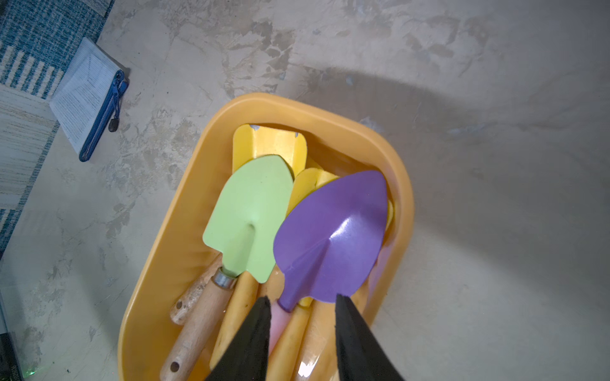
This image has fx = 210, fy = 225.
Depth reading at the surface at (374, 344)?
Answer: 6.8 centimetres
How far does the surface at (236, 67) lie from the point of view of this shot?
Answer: 26.9 centimetres
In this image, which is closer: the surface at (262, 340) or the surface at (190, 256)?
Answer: the surface at (262, 340)
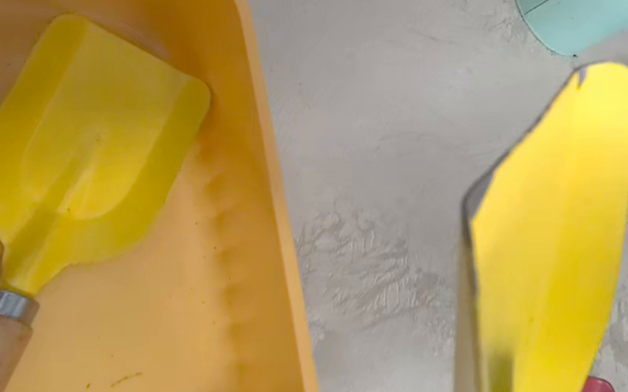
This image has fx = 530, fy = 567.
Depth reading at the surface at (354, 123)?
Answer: 31.5 centimetres
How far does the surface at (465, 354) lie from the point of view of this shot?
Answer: 10.8 centimetres
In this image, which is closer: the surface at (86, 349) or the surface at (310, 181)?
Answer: the surface at (86, 349)
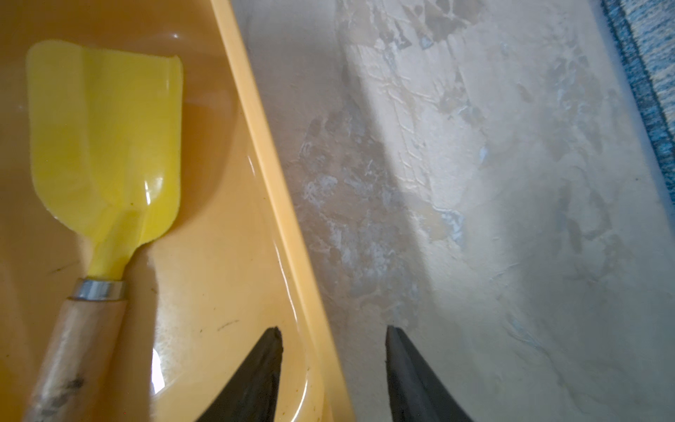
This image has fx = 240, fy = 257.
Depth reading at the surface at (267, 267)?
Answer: 13.0 centimetres
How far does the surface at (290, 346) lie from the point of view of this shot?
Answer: 12.6 centimetres
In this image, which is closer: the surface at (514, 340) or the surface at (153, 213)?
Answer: the surface at (153, 213)
